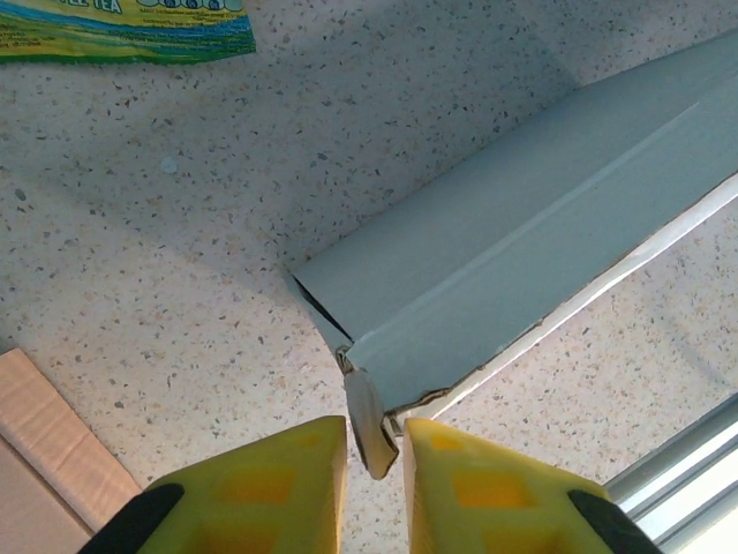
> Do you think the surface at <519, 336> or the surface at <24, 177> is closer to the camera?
surface at <519, 336>
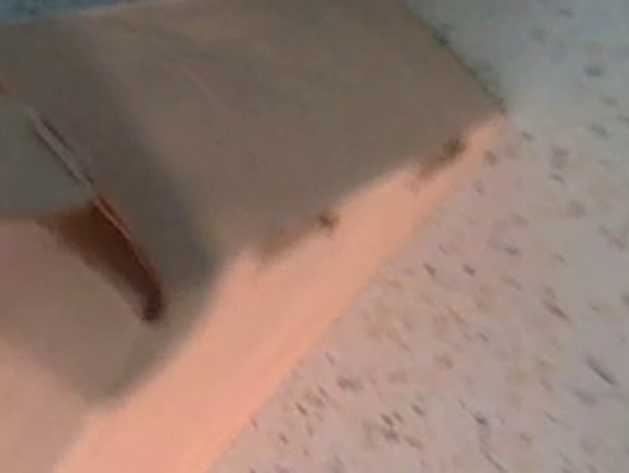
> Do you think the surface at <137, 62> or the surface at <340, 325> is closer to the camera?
surface at <137, 62>
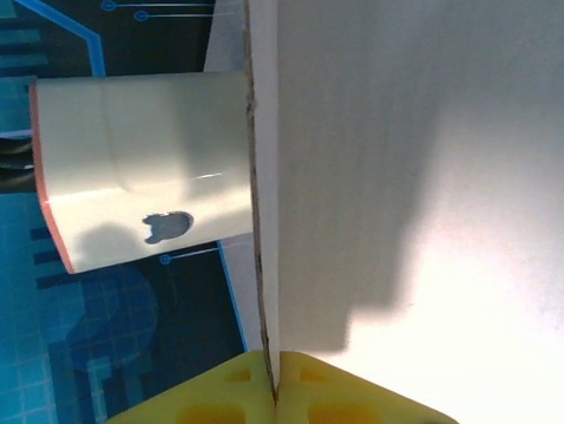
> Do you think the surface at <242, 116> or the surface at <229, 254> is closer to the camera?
surface at <242, 116>
